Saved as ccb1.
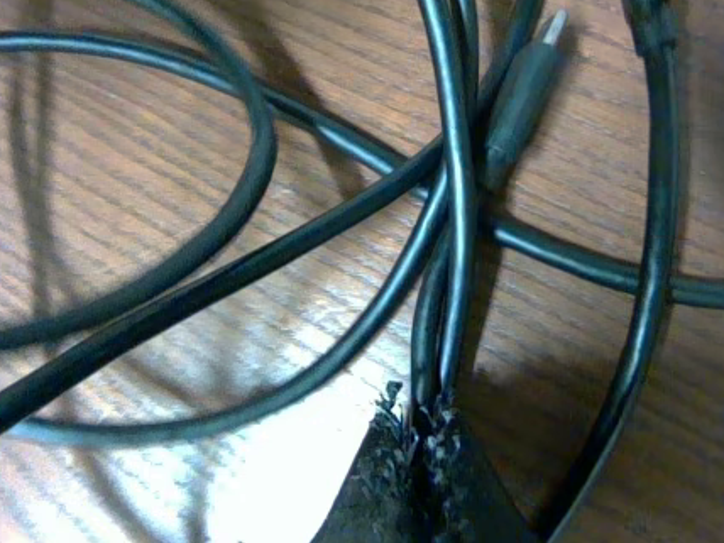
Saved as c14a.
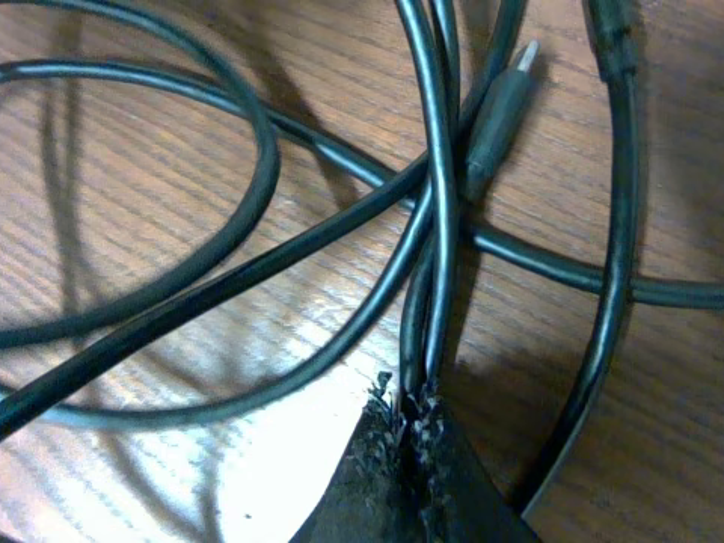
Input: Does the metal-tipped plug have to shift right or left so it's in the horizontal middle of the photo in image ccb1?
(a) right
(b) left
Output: b
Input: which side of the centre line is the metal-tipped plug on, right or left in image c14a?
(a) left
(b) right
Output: b
